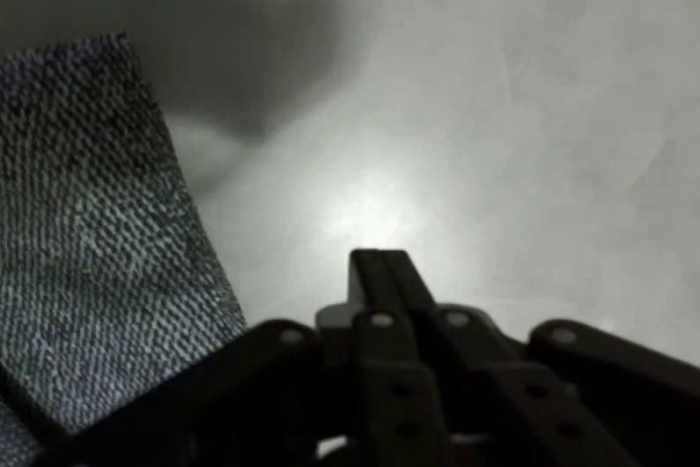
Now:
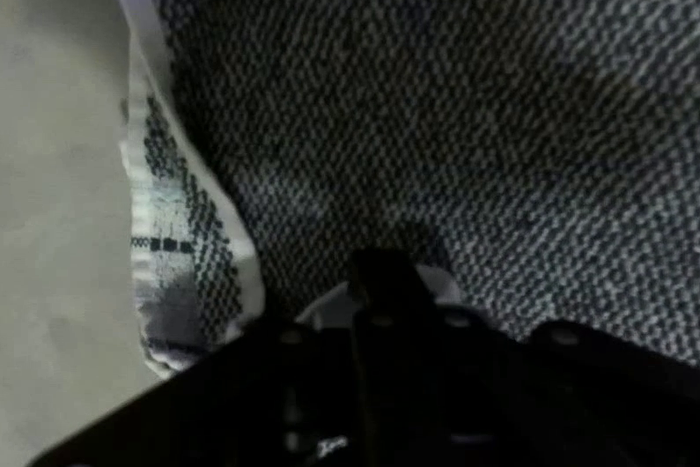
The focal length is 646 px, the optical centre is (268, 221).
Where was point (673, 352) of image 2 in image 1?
[131, 334]
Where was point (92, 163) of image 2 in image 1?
out of view
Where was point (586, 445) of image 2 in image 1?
on the gripper
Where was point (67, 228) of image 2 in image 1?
out of view
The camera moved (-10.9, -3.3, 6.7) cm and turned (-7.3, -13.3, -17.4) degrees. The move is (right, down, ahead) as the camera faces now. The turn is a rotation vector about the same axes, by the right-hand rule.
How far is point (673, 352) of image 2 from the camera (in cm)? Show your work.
In image 1: (131, 334)
Lens distortion: small
With the camera's turn undone = (131, 334) rotated by (7.3, 13.3, 17.4) degrees = (267, 228)
Disparity in x = 267 - 673 = -406 px
Pixels from centre = 267 - 268 = -1 px
Depth = (focal length × move right - pixels from centre × move ahead) / disparity = (646 × (-10.9) - (-1) × 6.7) / (-406) = (-7041.4 - (-6.7)) / (-406) = -7034.7 / (-406) = 17.3 cm
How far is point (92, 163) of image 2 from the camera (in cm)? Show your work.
In image 1: out of view, so can't triangulate
Depth by eye ≈ 24.5 cm
